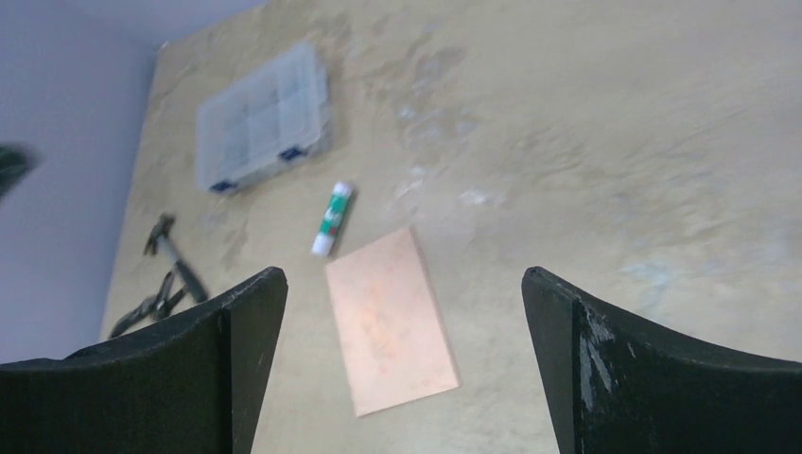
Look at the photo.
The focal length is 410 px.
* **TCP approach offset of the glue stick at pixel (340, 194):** 25.7 cm
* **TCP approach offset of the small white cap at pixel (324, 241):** 21.9 cm
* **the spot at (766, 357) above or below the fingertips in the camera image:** below
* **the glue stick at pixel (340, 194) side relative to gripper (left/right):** left
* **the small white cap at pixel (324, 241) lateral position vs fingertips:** 8.9 cm left
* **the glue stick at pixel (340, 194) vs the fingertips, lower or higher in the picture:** higher
